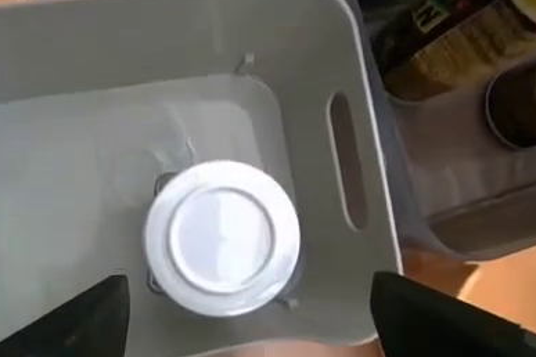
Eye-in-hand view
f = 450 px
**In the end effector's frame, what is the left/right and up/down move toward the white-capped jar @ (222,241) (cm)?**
0.5 cm left, 0.4 cm up.

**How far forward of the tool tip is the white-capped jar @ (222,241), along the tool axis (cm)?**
~2.3 cm.

